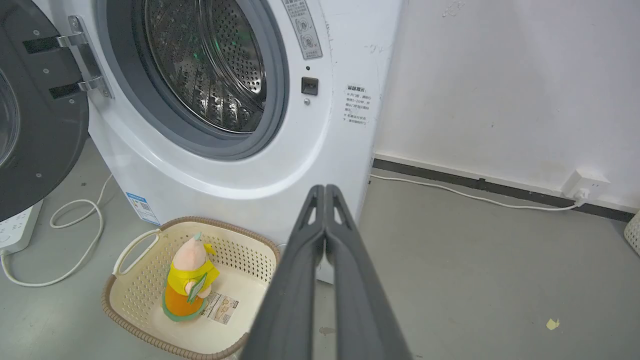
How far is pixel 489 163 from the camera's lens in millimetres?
823

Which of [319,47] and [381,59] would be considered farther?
[319,47]

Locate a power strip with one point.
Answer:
(15, 233)

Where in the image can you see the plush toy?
[188,280]

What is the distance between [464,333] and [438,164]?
543 mm

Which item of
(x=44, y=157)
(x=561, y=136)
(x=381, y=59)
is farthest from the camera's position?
(x=561, y=136)

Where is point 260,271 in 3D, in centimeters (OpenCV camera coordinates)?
(-13.8, 22.6, 58.4)

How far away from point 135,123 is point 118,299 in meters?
0.34

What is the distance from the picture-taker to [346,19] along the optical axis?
9.85 inches

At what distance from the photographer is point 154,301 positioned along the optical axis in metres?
0.54

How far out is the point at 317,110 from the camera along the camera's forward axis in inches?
13.38

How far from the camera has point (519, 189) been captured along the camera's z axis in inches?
32.69

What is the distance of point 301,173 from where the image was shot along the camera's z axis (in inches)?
15.70

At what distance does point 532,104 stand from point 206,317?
1.02 meters

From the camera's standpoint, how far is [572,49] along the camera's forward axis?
581mm

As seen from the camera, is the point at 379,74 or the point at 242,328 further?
the point at 242,328

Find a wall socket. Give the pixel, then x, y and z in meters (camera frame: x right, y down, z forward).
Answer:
(584,182), at (0.848, 0.019, 0.739)

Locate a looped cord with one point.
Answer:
[101, 227]

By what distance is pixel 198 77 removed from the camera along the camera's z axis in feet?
1.58

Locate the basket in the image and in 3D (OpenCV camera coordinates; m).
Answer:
[130, 295], at (-0.375, 0.236, 0.475)

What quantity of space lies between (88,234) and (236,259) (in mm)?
481

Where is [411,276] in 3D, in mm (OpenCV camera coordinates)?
(244, 261, 635)
